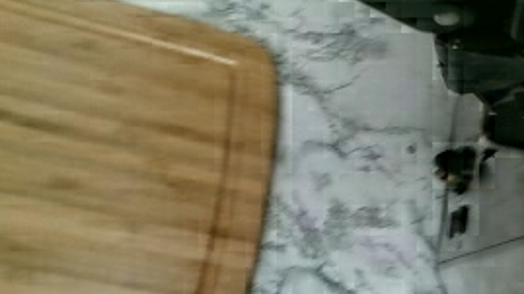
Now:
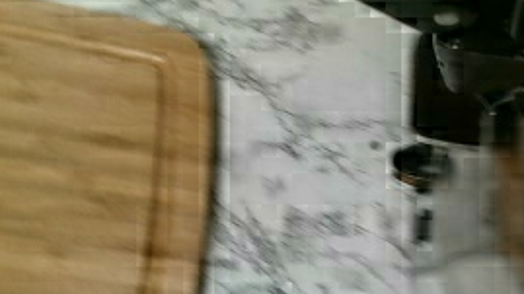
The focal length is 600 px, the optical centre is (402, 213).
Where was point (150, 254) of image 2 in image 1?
[215, 234]
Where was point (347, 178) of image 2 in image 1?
[386, 177]
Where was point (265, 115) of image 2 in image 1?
[317, 118]
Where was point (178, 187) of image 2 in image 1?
[242, 177]
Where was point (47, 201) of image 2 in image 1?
[126, 181]
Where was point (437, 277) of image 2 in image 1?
[473, 262]
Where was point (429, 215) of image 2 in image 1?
[466, 210]
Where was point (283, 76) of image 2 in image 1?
[334, 84]
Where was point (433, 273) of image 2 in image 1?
[470, 259]
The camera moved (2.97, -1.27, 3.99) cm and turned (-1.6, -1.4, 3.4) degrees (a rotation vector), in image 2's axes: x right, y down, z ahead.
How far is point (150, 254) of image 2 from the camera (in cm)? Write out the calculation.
Same point in image 1: (215, 234)
Lens distortion: small
Without the rotation = (215, 234) rotated by (1.6, 1.4, -3.4) degrees = (232, 228)
Shift in x = 232 − 150 = 82 px
Pixels from centre = 232 − 402 = -170 px
Depth = (focal length × move right − pixels from centre × move ahead) / shift = (600 × 2.97 − (-170) × 3.99) / 82 = (1782 − (-678.3)) / 82 = 2460.3 / 82 = 30.0 cm
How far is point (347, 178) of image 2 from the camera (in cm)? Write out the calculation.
Same point in image 1: (386, 177)
Lens distortion: small
Without the rotation = (386, 177) rotated by (1.6, 1.4, -3.4) degrees = (398, 161)
Shift in x = 398 − 347 = 51 px
Pixels from centre = 398 − 402 = -4 px
Depth = (focal length × move right − pixels from centre × move ahead) / shift = (600 × 2.97 − (-4) × 3.99) / 51 = (1782 − (-15.96)) / 51 = 1797.96 / 51 = 35.3 cm
